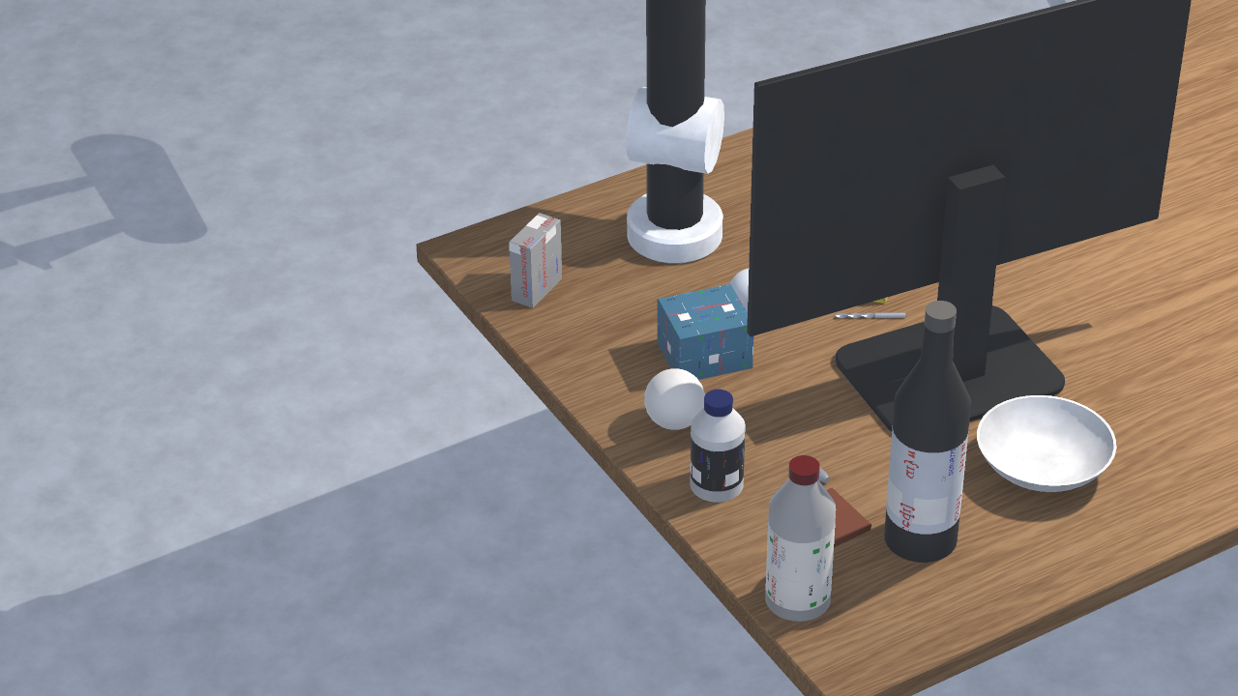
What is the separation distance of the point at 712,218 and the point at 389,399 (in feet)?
3.371

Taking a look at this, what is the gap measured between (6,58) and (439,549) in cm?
158.2

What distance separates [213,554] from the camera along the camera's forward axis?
3.686m

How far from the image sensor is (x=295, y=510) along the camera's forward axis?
375.7 cm

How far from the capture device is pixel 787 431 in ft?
9.237

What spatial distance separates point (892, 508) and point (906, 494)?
0.123 ft

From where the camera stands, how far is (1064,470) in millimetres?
2756

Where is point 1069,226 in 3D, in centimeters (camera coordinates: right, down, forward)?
(49.5, -13.4, 282.8)

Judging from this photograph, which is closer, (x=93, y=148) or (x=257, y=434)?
(x=257, y=434)

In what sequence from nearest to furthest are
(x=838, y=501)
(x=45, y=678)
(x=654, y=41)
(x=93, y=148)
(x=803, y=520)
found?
(x=803, y=520), (x=838, y=501), (x=654, y=41), (x=45, y=678), (x=93, y=148)

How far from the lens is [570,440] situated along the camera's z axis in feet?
12.713

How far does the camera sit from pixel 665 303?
289.0 centimetres

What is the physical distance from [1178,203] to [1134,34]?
492mm

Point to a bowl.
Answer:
(1046, 443)

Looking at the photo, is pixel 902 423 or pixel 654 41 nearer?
pixel 902 423

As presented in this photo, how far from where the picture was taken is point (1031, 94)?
2.687 m

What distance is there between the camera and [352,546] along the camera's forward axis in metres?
3.696

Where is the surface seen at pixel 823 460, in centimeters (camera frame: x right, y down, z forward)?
(22.1, 12.2, 277.8)
